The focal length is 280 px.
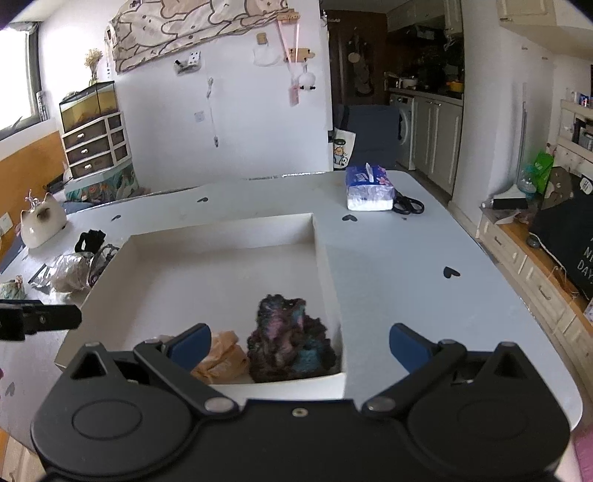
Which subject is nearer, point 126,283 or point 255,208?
point 126,283

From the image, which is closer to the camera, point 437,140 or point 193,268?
point 193,268

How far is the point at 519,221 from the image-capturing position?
4.447 feet

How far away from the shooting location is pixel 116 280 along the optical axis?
0.356 meters

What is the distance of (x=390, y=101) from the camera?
110.64 inches

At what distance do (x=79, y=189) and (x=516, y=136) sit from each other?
8.565 feet

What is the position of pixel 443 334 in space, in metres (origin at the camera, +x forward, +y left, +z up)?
(0.275, -0.159, -0.087)

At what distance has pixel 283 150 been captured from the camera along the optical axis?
55.68 inches

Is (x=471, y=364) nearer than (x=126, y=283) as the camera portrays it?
Yes

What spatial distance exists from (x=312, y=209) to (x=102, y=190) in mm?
1222

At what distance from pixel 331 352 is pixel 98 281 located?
332mm

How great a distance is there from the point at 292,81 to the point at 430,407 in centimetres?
146.1

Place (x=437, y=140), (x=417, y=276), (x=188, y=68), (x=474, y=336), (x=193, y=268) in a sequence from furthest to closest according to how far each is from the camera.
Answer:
1. (x=437, y=140)
2. (x=188, y=68)
3. (x=193, y=268)
4. (x=417, y=276)
5. (x=474, y=336)

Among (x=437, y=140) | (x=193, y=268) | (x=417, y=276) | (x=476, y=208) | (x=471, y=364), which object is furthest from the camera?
(x=437, y=140)

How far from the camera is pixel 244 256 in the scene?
418 millimetres

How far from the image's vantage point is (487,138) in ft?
4.497

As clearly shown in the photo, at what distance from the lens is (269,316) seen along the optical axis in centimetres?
24.2

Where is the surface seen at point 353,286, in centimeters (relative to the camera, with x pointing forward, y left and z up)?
(35.6, -6.6, -3.8)

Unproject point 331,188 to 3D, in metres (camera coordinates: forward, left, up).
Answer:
(0.616, -0.067, 0.158)

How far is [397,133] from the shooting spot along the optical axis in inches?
56.00

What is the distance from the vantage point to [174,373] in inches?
2.60

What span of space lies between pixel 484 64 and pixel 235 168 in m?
1.741

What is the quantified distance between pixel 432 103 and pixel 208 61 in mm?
1894
